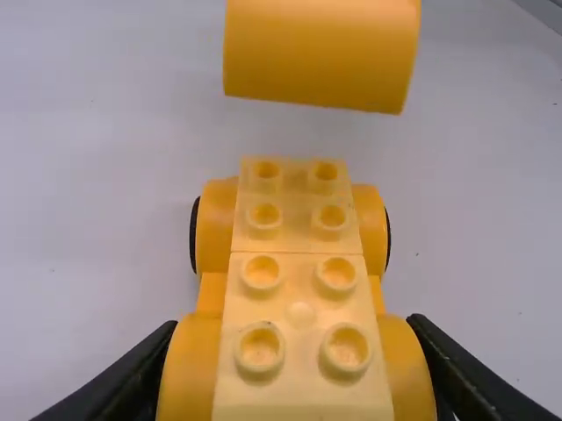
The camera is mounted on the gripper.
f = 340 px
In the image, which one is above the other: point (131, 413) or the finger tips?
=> The finger tips.
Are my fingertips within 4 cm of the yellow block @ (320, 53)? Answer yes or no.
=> No.
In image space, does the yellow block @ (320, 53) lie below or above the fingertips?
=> Above.
